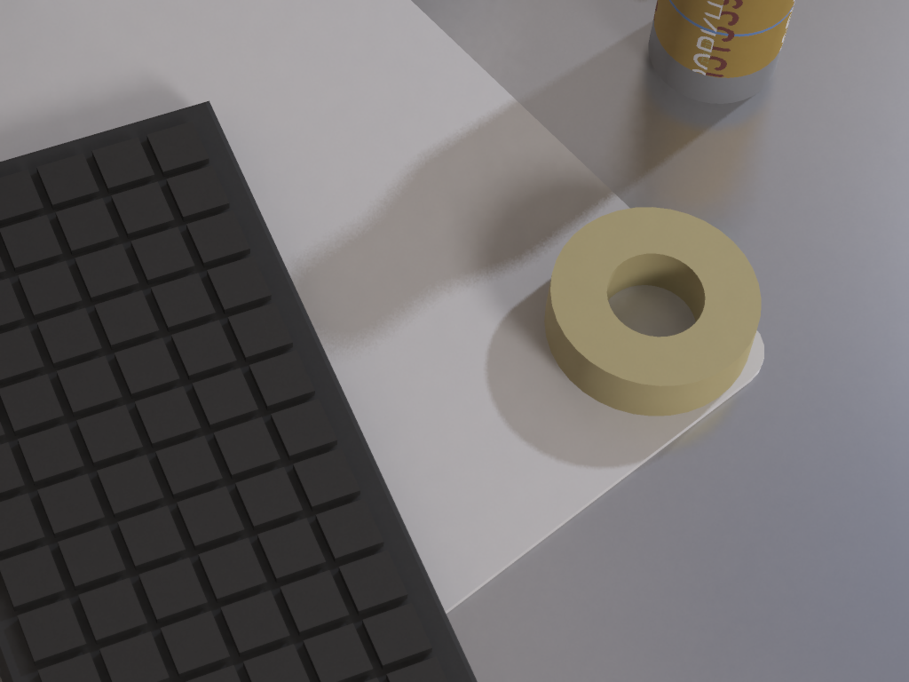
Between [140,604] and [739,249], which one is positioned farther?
[739,249]

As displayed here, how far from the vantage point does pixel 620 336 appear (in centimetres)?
88.1

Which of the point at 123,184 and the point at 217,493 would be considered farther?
the point at 123,184

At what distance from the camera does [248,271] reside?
2.907ft

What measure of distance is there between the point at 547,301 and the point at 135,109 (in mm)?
158

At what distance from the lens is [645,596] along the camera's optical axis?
0.857 meters

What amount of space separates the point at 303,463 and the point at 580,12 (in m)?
0.219

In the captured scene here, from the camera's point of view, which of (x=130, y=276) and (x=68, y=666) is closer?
(x=68, y=666)

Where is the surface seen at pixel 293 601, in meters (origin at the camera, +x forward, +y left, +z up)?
(0.825, 0.048, -0.078)

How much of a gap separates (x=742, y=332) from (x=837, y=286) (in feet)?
0.179

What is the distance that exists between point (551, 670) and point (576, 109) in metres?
0.213

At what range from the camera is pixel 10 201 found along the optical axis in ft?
2.931

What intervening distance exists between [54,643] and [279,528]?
0.076 metres

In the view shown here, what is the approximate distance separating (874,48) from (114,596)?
1.134ft

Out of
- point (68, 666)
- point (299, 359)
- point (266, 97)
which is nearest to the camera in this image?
point (68, 666)

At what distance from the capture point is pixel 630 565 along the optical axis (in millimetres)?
862

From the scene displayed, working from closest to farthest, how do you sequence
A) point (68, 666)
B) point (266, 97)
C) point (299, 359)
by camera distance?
point (68, 666), point (299, 359), point (266, 97)

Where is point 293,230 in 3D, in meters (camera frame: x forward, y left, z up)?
(0.916, 0.054, 0.037)

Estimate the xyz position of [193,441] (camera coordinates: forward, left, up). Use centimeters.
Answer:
(85.2, 8.1, -3.1)

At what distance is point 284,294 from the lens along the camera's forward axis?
88.6cm

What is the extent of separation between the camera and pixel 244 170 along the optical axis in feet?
3.042

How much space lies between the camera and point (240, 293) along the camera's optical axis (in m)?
0.881

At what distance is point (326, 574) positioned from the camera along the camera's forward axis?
0.831 meters
